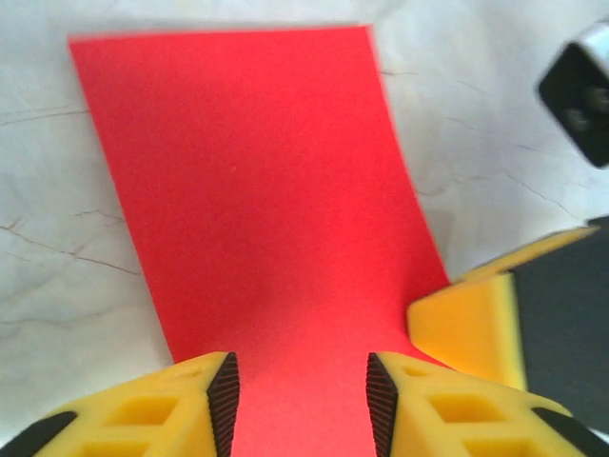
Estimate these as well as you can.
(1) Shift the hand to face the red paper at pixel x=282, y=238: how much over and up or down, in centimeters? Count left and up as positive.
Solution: (+0.6, +1.8)
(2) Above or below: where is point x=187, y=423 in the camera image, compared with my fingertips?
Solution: below
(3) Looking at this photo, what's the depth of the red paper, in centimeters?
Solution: 11.9
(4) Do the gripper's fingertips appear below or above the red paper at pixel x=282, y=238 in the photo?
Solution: below
